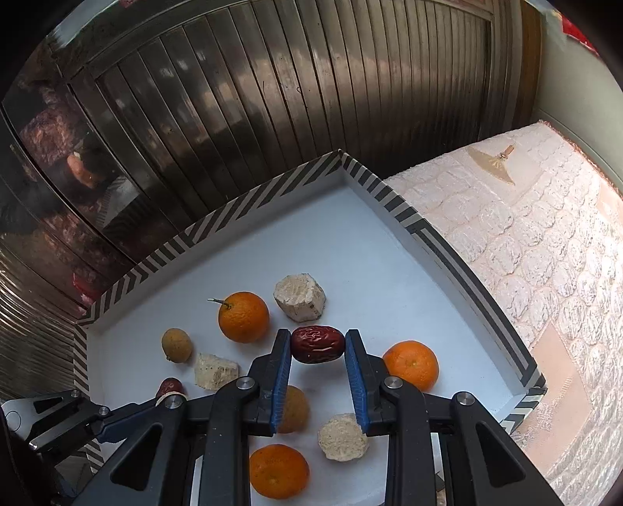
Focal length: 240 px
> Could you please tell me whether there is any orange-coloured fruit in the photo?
Yes, there is.
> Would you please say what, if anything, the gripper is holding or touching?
The gripper is holding a wrinkled, dark red date between its blue-lined jaws.
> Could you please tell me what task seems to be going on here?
Picking up food items
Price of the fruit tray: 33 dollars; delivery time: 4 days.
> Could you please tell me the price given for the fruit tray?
The price given for the fruit tray is 33 dollars.
> Does the gap between the lens and the surface at (356,332) exceed 30 centimeters? True or false?
False.
> farther from camera: the wrinkled red date at (317,345) or the surface at (425,301)?
Between the wrinkled red date at (317,345) and the surface at (425,301), the greater distance from the camera belongs to the surface at (425,301).
> please estimate depth for the dark slatted metal shutter at (273,117)
By my estimate, the dark slatted metal shutter at (273,117) is 21.5 centimeters from the camera.
